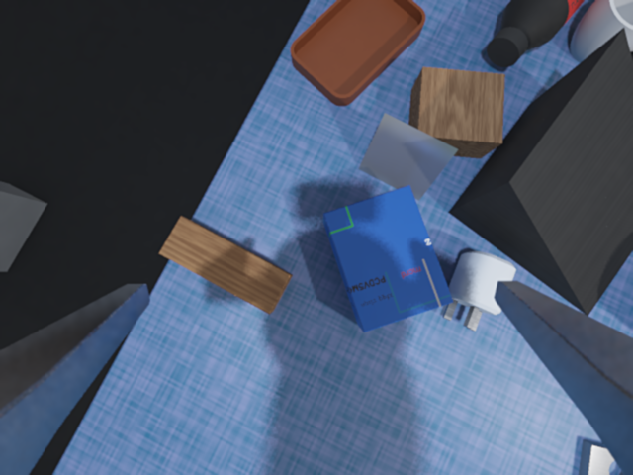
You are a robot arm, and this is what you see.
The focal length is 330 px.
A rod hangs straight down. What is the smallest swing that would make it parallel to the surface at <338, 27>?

90 deg.

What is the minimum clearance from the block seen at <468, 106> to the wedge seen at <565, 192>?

5 millimetres.

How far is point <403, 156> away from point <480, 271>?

112 millimetres.

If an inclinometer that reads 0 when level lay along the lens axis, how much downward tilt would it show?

83 deg.

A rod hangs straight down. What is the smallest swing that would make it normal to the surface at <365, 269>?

0 deg.

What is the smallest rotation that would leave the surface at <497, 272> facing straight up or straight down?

1 deg.

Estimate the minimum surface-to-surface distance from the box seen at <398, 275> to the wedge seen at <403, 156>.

6 millimetres.

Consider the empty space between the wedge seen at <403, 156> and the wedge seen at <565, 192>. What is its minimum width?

28 millimetres.

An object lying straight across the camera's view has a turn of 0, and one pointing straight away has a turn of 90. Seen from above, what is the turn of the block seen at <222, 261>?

28 deg.

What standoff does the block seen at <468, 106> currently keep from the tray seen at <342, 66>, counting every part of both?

33 millimetres.

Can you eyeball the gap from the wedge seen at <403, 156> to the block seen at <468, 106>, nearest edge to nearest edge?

5 millimetres.

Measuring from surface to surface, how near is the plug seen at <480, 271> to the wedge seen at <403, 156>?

61 millimetres.

